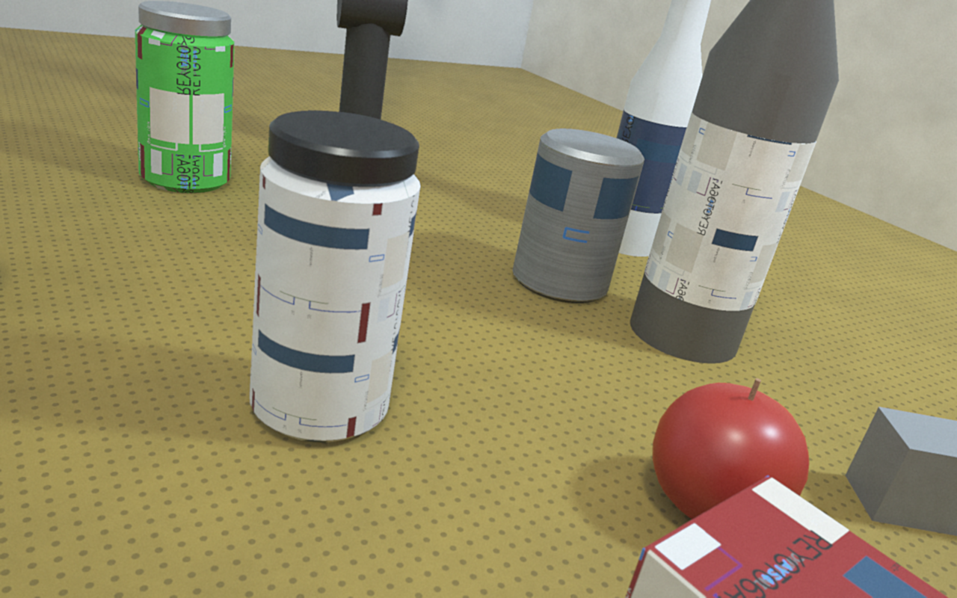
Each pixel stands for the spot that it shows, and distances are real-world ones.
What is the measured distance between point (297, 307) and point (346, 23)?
44.6 cm

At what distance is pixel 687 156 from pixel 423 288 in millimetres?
195

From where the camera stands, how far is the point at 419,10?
1.32 m

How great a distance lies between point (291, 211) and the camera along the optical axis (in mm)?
303

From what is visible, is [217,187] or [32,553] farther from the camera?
[217,187]

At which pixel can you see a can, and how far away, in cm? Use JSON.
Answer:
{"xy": [576, 214], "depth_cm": 51.1}

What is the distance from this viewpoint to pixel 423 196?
70.0cm

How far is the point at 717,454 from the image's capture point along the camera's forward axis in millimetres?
320

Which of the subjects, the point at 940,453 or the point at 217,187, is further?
the point at 217,187

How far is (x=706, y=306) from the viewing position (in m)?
0.48

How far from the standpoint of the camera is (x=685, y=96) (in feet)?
1.95

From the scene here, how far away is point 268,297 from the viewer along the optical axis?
0.33 meters

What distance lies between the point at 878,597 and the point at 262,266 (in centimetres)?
25.6

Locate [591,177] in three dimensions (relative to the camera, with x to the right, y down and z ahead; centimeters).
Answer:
(7.5, -8.0, 49.9)

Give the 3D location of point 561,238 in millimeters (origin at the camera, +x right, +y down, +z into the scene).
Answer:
(57, -42, 521)

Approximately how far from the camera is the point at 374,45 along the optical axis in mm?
696

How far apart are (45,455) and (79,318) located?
0.389 ft

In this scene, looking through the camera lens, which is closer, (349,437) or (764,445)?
(764,445)
